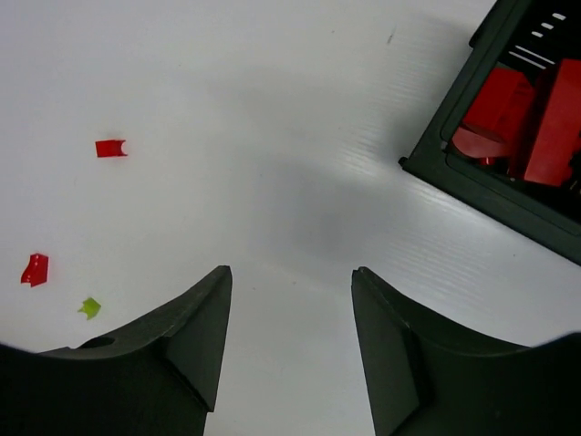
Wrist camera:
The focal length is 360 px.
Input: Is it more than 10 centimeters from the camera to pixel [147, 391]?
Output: no
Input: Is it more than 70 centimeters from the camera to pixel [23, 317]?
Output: no
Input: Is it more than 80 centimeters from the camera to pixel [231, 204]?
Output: no
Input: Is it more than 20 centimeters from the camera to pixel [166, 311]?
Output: no
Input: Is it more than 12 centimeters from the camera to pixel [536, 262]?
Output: yes
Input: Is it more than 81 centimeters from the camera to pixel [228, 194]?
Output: no
